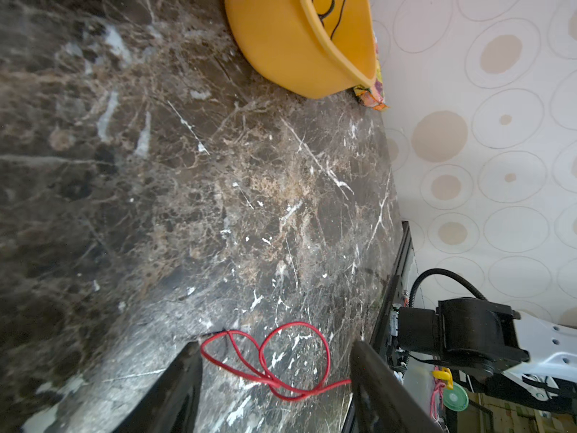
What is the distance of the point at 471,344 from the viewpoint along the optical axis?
0.31 m

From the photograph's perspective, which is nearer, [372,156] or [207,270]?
[207,270]

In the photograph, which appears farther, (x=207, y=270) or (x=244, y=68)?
(x=244, y=68)

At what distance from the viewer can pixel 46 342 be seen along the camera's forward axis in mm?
83

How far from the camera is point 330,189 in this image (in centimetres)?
29.0

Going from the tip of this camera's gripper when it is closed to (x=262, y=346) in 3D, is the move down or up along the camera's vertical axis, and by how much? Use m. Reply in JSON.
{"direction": "down", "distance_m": 0.034}

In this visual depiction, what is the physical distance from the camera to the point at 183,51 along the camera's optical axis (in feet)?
0.46

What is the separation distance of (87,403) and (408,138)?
2.181 ft

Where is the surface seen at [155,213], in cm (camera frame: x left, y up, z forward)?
(6.7, 0.2, 11.9)

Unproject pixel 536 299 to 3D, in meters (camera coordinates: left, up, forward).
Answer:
(-0.568, -0.178, 0.586)

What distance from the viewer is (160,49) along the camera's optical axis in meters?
0.13

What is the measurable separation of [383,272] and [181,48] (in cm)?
41.4

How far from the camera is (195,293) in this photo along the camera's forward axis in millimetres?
133

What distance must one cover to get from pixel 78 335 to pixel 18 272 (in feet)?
0.10

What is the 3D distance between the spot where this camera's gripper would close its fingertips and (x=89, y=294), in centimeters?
7.8

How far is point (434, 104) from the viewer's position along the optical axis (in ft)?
1.79

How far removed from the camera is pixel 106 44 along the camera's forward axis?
0.11 meters

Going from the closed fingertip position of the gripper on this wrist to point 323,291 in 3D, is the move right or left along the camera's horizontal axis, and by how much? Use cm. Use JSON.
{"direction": "right", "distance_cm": 4.1}

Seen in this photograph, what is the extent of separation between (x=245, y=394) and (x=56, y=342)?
4.36 inches

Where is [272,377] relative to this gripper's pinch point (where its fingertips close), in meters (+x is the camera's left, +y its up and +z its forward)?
(0.006, -0.059, 0.082)

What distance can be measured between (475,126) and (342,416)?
566 millimetres

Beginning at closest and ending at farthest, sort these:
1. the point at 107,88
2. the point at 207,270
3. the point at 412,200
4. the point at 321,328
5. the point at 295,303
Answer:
1. the point at 107,88
2. the point at 207,270
3. the point at 295,303
4. the point at 321,328
5. the point at 412,200

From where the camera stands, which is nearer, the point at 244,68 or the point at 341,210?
the point at 244,68

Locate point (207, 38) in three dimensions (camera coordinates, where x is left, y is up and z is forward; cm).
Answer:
(5.4, 11.0, 15.8)

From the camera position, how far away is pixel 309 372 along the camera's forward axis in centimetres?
21.8

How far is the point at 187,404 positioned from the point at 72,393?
49 mm

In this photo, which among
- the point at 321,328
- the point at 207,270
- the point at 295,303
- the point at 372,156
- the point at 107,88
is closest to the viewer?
the point at 107,88
